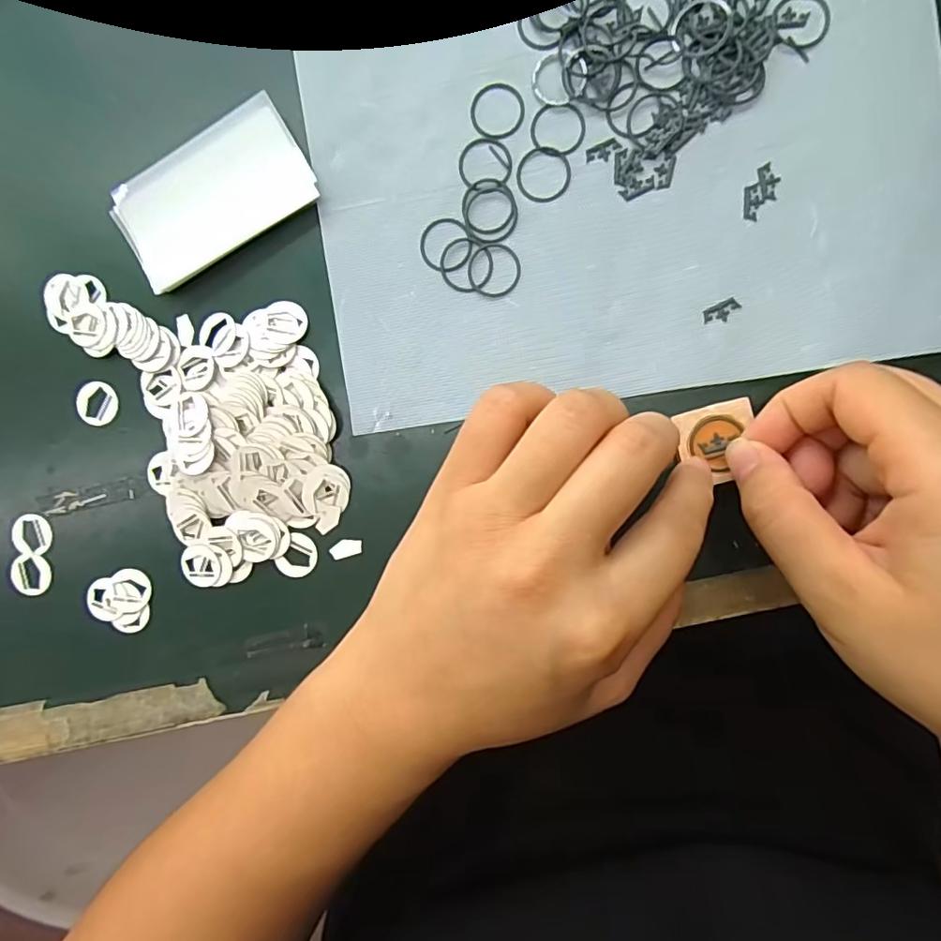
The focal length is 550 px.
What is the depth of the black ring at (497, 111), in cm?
21.1
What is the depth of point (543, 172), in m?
0.21
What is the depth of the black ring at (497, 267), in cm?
21.3
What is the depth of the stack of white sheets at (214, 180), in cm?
21.8
